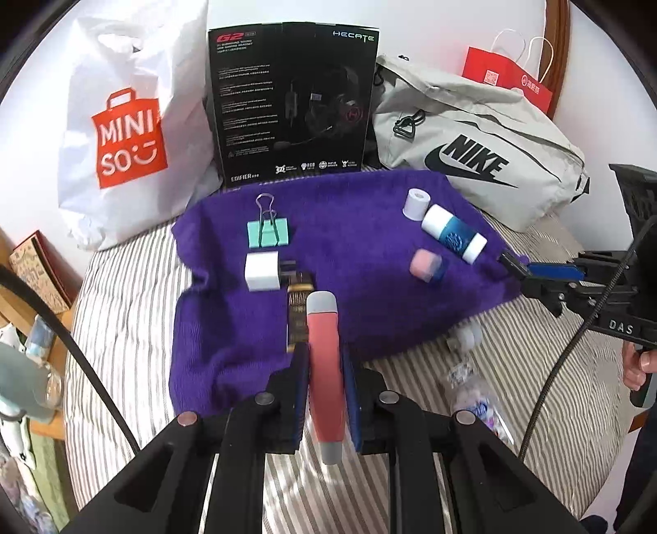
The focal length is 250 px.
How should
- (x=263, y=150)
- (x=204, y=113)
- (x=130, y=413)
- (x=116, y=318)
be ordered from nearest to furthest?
(x=130, y=413), (x=116, y=318), (x=204, y=113), (x=263, y=150)

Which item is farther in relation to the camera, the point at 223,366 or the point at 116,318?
the point at 116,318

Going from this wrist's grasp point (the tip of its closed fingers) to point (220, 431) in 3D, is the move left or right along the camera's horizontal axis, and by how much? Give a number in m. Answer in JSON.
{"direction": "left", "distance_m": 0.032}

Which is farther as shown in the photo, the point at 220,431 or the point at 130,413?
the point at 130,413

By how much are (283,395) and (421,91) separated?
1.174 ft

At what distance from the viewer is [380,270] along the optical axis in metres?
0.24

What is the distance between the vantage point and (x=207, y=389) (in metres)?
0.13

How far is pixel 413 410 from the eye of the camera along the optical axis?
6.7 centimetres

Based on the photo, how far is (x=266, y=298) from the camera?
216 mm

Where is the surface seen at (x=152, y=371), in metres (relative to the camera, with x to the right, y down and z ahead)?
(-0.149, 0.075, 0.172)

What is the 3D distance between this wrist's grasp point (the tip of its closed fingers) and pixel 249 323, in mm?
95

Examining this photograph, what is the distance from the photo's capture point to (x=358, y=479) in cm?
13.7

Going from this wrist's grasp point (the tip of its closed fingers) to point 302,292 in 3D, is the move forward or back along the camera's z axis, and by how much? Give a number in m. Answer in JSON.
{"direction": "forward", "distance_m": 0.081}

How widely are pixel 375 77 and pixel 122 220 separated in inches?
15.47

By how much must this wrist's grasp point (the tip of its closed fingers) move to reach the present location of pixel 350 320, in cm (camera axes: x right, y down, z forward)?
(2.2, -0.5, 7.7)

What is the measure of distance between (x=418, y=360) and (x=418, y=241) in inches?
5.54

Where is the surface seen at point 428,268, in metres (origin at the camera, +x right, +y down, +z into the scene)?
(0.099, -0.016, 0.226)

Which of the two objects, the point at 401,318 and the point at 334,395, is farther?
the point at 401,318

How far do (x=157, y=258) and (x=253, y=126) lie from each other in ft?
0.66

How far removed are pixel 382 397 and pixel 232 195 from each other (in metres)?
0.26

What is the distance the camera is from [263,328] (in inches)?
7.84

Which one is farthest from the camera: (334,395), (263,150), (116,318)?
(263,150)

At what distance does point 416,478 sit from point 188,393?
0.445 feet

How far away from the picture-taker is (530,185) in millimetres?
249

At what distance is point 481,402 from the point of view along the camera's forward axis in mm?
142

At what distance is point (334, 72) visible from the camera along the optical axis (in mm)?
232

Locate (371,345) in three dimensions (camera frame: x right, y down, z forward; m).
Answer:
(0.032, 0.041, 0.167)
